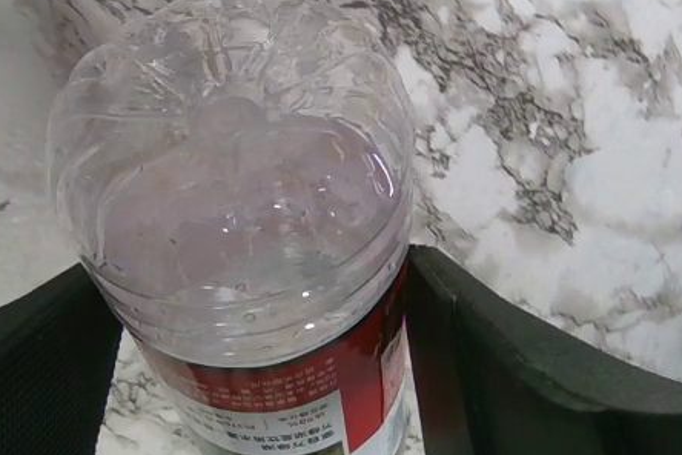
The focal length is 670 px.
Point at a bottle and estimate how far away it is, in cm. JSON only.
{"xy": [229, 145], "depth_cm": 11.4}
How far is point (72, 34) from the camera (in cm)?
20.2
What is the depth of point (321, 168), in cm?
11.5
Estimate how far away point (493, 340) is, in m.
0.09
